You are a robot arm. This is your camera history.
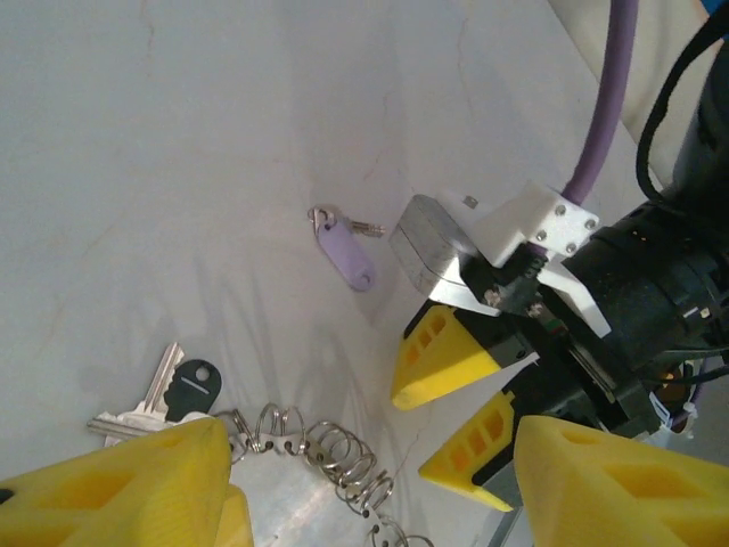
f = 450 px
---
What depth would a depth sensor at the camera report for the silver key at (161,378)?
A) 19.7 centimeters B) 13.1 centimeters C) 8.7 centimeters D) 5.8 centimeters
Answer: A
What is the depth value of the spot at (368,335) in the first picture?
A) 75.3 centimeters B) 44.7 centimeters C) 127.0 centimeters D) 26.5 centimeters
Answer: D
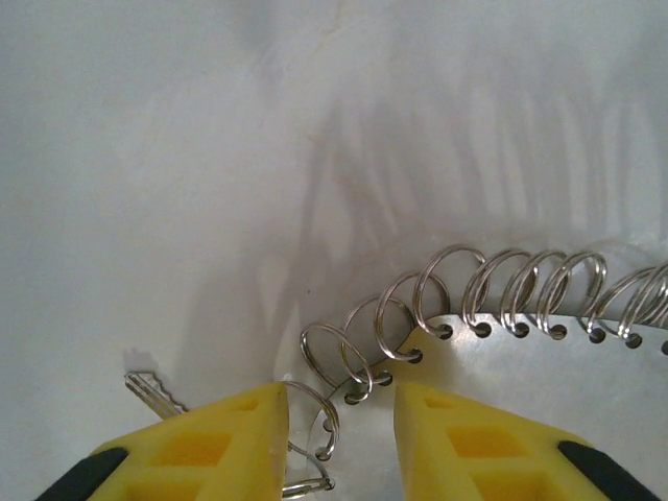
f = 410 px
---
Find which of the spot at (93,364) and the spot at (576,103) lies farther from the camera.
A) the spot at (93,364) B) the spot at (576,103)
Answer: A
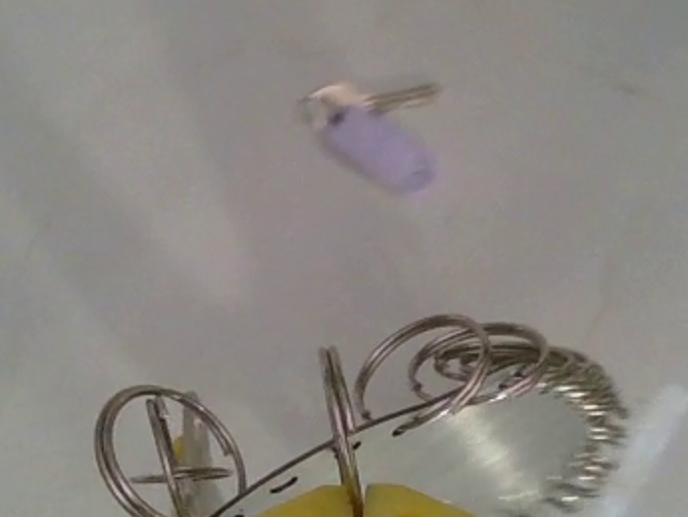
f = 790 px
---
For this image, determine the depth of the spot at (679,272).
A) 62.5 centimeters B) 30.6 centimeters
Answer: B
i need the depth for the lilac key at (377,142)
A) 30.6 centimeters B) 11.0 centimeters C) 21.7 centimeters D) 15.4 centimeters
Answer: A
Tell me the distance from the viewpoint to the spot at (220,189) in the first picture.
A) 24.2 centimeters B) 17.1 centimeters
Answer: A
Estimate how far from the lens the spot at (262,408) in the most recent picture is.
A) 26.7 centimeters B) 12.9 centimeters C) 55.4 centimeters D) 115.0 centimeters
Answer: A
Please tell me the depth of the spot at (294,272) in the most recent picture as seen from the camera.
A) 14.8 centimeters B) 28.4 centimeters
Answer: B
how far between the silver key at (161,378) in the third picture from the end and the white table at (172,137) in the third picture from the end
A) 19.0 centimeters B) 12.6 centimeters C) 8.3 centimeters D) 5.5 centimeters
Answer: B
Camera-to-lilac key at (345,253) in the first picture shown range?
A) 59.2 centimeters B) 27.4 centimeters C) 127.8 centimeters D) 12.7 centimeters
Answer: B
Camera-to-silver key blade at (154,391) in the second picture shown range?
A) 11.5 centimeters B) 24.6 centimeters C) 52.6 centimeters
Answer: A
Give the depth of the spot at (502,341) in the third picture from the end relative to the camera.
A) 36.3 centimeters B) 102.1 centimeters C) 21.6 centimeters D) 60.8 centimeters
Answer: C
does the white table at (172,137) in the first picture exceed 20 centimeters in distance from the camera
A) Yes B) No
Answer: A
